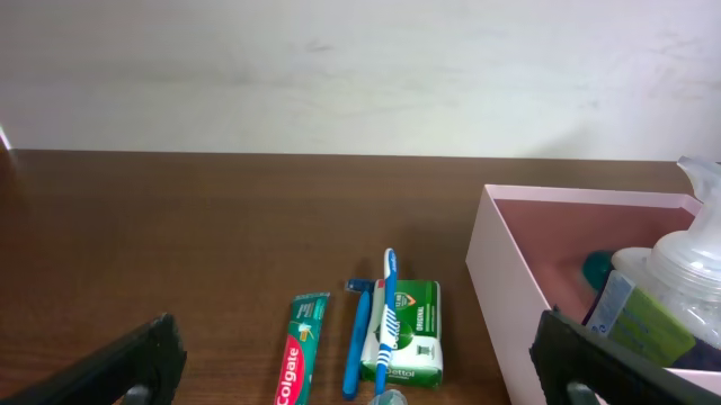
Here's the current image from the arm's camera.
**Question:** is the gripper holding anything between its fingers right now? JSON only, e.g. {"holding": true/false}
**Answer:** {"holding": false}

**Question:** Camera-wise, point (686, 251) or point (357, 170), which is closer?
**Answer:** Point (686, 251).

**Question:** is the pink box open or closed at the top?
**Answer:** The pink box is open at the top.

**Question:** Depth check: which is nearer the camera, point (699, 93) or the box wall at (508, 280)?
**Answer:** The box wall at (508, 280).

**Question:** I'd like the distance from the camera to the toothpaste tube at (295, 362). Measure in centimetres.
**Answer:** 25.3 cm.

**Question:** How far is point (704, 194) from me, looking through this camera, in centimetres?
**Answer:** 19.6 cm.

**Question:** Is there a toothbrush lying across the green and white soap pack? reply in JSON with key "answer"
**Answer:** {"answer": "yes"}

